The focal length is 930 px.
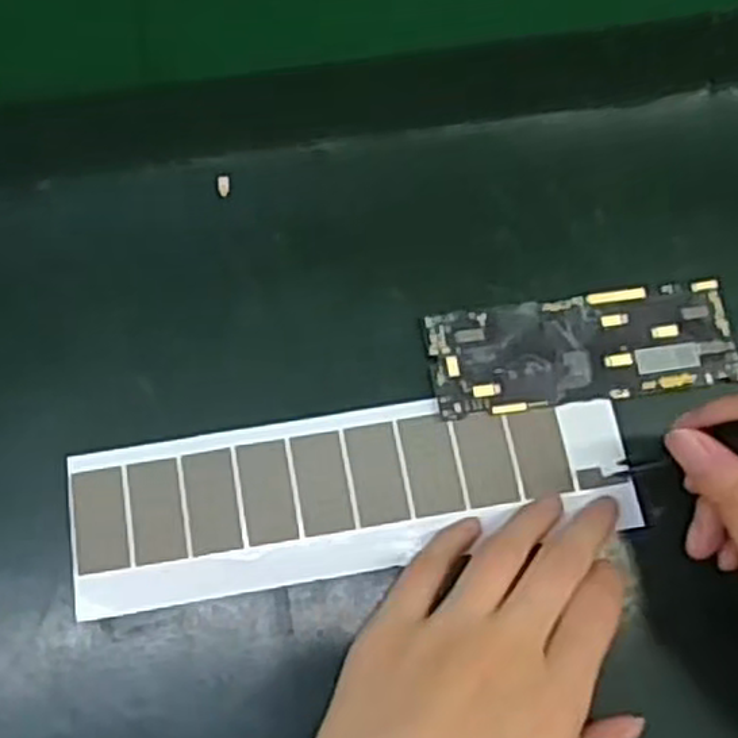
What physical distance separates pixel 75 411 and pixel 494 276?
0.183m

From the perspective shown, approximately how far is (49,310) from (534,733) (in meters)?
0.246

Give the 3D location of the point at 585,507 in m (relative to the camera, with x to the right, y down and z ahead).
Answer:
(0.083, 0.053, 0.365)

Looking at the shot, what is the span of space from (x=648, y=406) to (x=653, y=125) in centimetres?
12.8

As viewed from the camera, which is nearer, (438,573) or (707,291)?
(438,573)

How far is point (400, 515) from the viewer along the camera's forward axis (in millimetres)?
367

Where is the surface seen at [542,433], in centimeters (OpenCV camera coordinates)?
(7.0, 2.6, 38.0)

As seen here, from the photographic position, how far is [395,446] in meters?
0.375

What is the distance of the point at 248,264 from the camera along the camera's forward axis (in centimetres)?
39.4

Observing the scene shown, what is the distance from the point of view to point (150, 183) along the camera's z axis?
40.0 centimetres

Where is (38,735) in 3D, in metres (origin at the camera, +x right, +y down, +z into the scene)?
(-0.121, 0.134, 0.338)

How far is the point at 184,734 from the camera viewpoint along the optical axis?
340mm

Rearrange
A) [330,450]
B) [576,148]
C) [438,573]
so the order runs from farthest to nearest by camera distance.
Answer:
[576,148] > [330,450] > [438,573]

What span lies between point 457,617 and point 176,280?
0.181m

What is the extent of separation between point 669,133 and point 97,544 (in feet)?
0.981

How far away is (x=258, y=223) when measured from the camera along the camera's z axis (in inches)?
15.74

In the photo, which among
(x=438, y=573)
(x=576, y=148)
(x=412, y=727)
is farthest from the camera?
(x=576, y=148)

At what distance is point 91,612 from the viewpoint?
0.349m

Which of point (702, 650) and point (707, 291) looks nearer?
point (702, 650)

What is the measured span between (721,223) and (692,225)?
0.49 inches

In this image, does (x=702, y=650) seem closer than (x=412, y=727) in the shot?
No

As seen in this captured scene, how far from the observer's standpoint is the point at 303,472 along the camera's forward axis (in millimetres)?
370

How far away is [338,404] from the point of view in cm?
37.9
